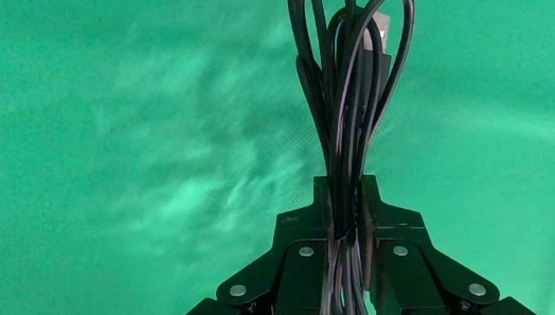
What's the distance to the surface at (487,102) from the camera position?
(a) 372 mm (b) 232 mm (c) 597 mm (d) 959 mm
(b) 232 mm
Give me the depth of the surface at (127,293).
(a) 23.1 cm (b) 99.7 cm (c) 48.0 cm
(a) 23.1 cm
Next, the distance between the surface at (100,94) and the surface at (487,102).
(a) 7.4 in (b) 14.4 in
(a) 7.4 in
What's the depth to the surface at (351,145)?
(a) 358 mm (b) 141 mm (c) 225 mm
(b) 141 mm
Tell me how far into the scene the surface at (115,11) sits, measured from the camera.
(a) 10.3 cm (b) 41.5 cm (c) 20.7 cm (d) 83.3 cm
(c) 20.7 cm
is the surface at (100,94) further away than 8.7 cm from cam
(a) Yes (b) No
(a) Yes
